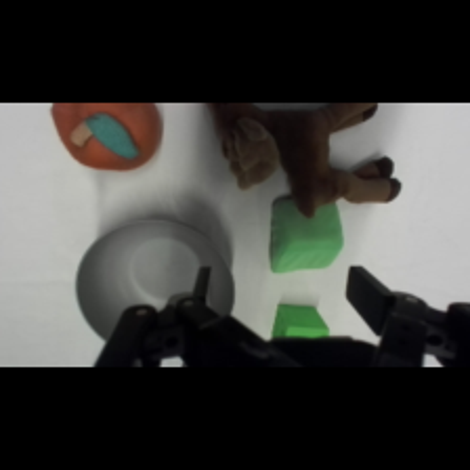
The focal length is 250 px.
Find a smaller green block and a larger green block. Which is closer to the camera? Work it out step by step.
Smaller green block: at (290, 319), depth ≈ 33.7 cm
Larger green block: at (296, 242), depth ≈ 29.4 cm
Depths: 29.4 < 33.7
Closer to the camera: larger green block
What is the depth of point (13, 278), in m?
0.330
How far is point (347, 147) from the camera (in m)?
0.309
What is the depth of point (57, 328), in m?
0.357
